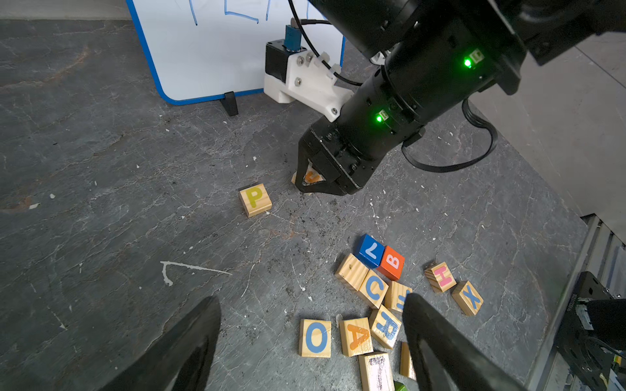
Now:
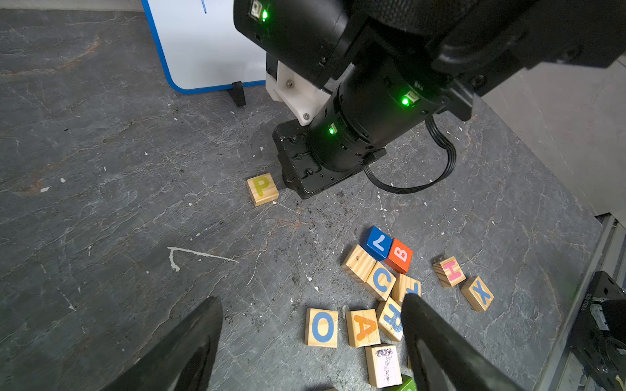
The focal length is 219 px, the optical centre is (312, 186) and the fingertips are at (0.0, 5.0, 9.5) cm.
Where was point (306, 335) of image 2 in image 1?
[300, 346]
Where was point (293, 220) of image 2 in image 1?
[286, 230]
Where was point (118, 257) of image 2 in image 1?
[110, 274]
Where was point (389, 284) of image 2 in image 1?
[381, 292]
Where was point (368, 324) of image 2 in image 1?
[361, 332]
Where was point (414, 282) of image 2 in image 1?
[406, 289]
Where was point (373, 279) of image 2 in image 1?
[366, 287]
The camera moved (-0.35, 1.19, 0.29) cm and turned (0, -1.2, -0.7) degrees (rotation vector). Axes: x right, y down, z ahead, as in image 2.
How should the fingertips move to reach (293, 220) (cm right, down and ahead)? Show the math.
Match in image 1: (286, 230)
Lens distortion: small, but non-square pixels can throw off triangulation
Depth: about 27.0 cm
Right of the camera: about -2.3 cm
Down from the camera: about 3.9 cm
Offset = (right, down, depth) - fingertips = (-2.3, 3.9, 27.0) - (0.0, 5.0, 9.5) = (-2.3, -1.1, 17.5) cm
Between the fingers? no
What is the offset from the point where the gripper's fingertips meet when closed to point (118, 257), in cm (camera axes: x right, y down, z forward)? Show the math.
Match in image 1: (110, 274)
Lens distortion: small, but non-square pixels can throw off triangulation
Depth: about 20.3 cm
Right of the camera: about -18.0 cm
Down from the camera: about 6.2 cm
Offset = (right, down, depth) - fingertips = (-18.0, 6.2, 20.3) - (0.0, 5.0, 9.5) = (-18.0, 1.2, 10.8) cm
Between the fingers? no
